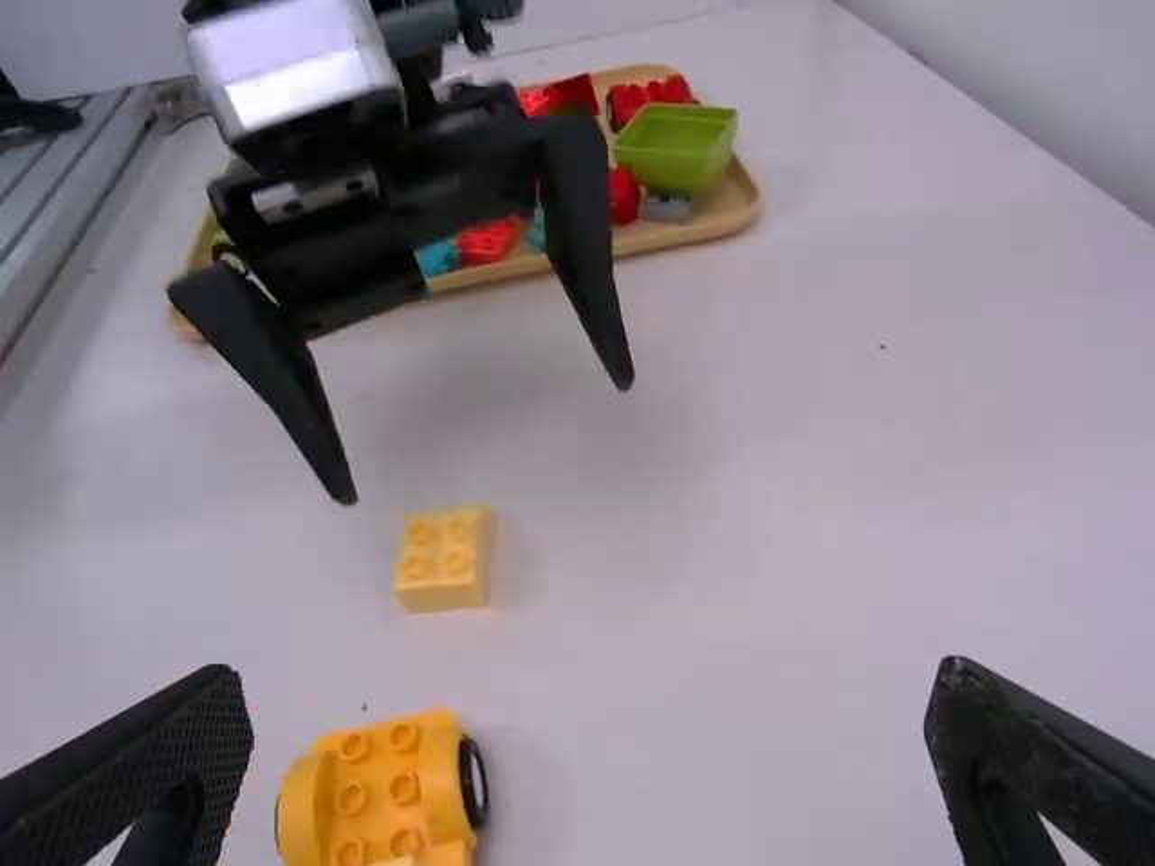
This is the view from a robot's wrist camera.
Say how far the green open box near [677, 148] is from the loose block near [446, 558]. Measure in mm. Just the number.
320
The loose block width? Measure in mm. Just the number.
36
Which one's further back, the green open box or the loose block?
green open box
